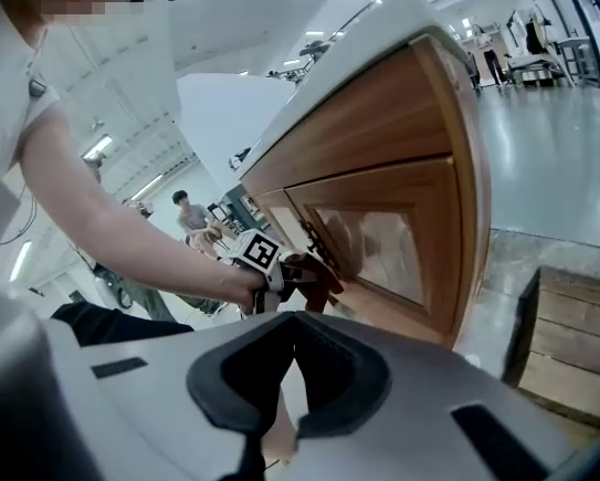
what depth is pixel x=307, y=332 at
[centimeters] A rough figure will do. 9 cm.
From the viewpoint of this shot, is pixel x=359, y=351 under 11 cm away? Yes.
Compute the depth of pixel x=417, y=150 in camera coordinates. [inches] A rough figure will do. 4 in.
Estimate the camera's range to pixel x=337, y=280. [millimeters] 384 mm.
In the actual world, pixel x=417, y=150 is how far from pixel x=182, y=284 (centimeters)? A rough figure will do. 34 cm.
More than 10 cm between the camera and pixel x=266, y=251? Yes.
